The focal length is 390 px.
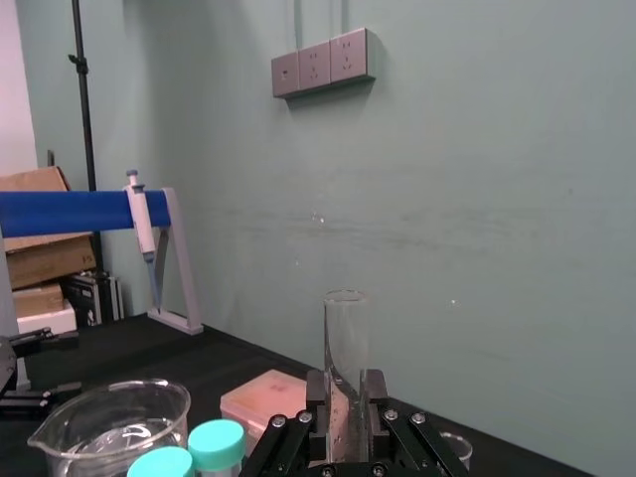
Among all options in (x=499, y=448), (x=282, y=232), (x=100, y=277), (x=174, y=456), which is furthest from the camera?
(x=100, y=277)

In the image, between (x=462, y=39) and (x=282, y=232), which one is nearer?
(x=462, y=39)

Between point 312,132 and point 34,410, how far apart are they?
0.744 meters

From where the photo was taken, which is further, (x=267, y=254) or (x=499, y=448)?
(x=267, y=254)

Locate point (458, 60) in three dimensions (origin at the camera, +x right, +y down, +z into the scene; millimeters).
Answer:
(240, -324, 682)

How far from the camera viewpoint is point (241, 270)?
1154mm

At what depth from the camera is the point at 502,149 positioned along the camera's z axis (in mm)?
656

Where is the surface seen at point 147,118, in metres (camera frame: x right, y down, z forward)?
(-0.623, -0.451, 1.391)

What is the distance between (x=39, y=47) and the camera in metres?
2.015

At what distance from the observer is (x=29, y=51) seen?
2113mm

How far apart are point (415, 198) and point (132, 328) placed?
0.620m

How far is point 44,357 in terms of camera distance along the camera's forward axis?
0.650 meters

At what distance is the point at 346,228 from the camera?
888 millimetres

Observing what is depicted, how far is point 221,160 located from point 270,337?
1.756 feet

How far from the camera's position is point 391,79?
769mm

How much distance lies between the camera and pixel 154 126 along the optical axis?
1.368 metres

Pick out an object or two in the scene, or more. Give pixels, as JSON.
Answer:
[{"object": "test tube", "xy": [346, 333]}]

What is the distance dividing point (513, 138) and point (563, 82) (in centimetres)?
10.2
